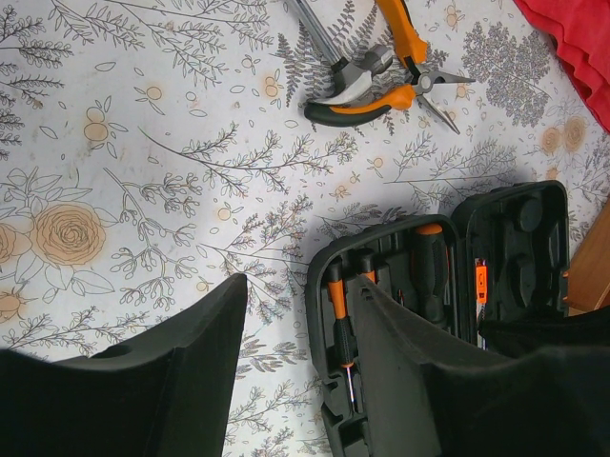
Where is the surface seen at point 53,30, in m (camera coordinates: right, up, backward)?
(-0.141, 0.113, -0.205)

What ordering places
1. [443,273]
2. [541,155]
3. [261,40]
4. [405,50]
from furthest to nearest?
[541,155] > [443,273] > [405,50] > [261,40]

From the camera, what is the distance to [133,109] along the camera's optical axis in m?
0.228

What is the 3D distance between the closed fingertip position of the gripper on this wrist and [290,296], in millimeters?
152

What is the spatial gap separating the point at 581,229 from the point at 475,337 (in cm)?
22.6

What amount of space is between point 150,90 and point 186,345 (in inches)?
8.00

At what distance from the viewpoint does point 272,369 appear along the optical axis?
303 millimetres

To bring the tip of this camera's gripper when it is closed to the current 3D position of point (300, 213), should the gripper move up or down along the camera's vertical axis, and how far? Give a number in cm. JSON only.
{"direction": "up", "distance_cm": 3.4}

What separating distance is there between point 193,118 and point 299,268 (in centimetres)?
13.6

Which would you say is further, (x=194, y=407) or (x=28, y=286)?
(x=28, y=286)

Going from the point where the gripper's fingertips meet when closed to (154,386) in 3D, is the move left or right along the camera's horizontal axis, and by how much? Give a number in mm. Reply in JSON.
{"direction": "left", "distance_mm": 21}

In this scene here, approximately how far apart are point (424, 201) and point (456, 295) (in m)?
0.090

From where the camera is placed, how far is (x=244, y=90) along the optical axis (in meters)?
0.253

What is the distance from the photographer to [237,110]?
0.834 ft

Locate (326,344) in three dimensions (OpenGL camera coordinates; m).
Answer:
(0.015, -0.087, -0.290)

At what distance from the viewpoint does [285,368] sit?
30.9cm

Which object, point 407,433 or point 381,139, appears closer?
point 407,433

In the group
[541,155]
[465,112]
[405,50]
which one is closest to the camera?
[405,50]

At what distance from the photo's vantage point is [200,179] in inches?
9.93

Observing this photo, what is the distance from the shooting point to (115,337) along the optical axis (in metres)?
0.248

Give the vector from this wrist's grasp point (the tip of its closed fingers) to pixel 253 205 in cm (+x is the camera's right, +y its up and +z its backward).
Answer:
(-3.6, 3.9, -12.2)

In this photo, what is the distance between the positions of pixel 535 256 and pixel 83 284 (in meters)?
0.420

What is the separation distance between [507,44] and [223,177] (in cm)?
29.6

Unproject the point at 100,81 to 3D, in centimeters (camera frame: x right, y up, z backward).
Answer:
(-12.3, 9.0, -21.8)

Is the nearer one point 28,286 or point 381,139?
point 28,286

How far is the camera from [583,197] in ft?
1.444

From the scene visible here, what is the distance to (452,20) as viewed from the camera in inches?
12.36
